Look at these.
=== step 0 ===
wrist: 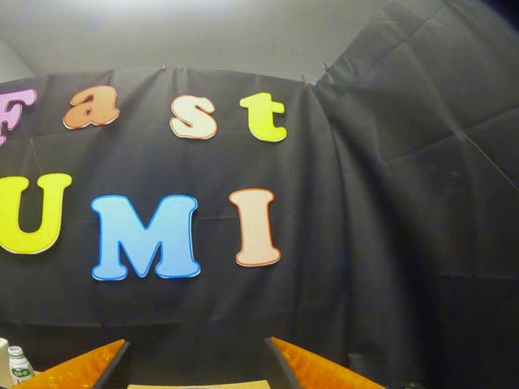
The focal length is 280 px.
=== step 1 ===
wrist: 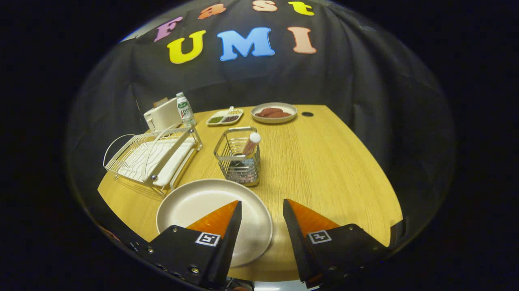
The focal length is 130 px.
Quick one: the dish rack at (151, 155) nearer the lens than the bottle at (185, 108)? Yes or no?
yes
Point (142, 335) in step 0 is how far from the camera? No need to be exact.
The picture puts point (142, 335) in step 0 at a depth of 693 millimetres.
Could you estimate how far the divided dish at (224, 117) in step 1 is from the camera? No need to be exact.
The divided dish at (224, 117) in step 1 has a depth from the camera of 576 millimetres.
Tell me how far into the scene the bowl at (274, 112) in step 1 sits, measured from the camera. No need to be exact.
The distance between the lens and the bowl at (274, 112) in step 1 is 562 millimetres.
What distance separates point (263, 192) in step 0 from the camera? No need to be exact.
The estimated depth of point (263, 192) in step 0 from the camera is 993 millimetres.
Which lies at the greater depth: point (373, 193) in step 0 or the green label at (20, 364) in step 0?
Out of point (373, 193) in step 0 and the green label at (20, 364) in step 0, the one further from the camera is point (373, 193) in step 0.
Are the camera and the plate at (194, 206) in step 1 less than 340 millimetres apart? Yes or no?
yes
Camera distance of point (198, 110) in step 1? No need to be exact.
Looking through the camera, point (198, 110) in step 1 is about 807 millimetres away.
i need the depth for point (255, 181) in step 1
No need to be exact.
Point (255, 181) in step 1 appears at a camera distance of 268 millimetres.
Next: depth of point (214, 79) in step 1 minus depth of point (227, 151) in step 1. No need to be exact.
Point (214, 79) in step 1 is farther from the camera than point (227, 151) in step 1 by 391 millimetres.
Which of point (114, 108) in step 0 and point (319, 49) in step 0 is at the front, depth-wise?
Comparing how far point (114, 108) in step 0 and point (319, 49) in step 0 are from the camera, the nearer is point (114, 108) in step 0.
